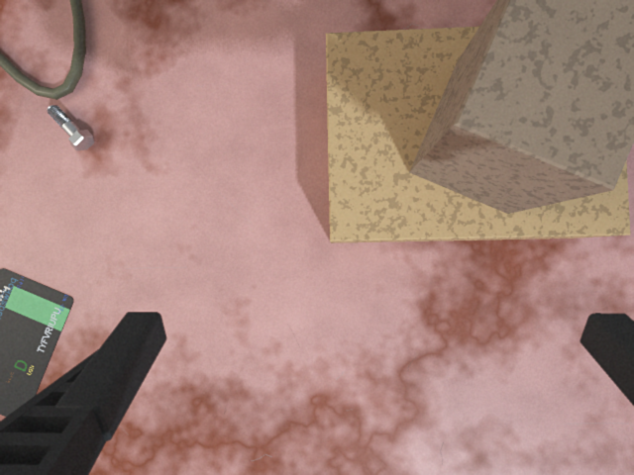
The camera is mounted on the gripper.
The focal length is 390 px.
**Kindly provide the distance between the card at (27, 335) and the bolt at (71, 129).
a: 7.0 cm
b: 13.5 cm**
b

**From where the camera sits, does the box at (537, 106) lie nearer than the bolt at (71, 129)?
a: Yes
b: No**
a

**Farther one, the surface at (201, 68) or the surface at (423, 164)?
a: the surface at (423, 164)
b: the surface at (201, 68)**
b

